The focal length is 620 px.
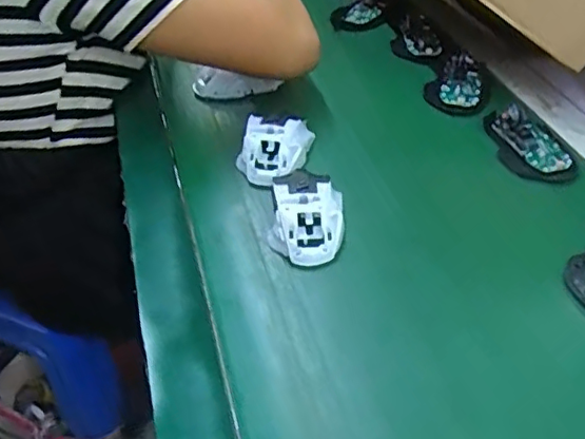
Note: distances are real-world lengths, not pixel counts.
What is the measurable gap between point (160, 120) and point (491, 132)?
363 millimetres

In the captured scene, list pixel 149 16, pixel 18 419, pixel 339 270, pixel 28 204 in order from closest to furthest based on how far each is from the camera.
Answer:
pixel 339 270, pixel 149 16, pixel 28 204, pixel 18 419

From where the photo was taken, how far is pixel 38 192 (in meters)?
0.764

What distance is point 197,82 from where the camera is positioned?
73.0 cm

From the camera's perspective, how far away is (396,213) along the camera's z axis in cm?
56.1

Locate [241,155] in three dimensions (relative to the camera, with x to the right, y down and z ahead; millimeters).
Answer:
(-50, -63, 613)

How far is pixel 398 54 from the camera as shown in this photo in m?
0.793

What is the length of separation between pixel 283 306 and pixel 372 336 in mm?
75

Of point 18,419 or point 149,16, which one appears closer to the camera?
point 149,16

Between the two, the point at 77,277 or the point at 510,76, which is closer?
the point at 510,76

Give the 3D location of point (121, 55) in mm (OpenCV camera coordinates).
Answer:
(-189, -181, 688)

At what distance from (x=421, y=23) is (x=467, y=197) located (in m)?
0.327

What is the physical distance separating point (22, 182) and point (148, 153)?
0.198 meters

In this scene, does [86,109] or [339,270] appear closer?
[339,270]

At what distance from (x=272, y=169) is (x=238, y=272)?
13.4 centimetres

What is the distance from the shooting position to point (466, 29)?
2.687 feet

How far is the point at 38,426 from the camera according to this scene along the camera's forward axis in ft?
3.415

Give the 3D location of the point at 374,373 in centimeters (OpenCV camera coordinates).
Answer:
(6.0, 11.2, 45.2)

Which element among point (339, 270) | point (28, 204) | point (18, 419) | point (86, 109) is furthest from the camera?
point (18, 419)

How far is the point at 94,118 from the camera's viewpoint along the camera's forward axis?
0.719 metres

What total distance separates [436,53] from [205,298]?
1.507 ft

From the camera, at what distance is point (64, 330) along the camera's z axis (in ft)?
3.015

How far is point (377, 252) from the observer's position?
534mm
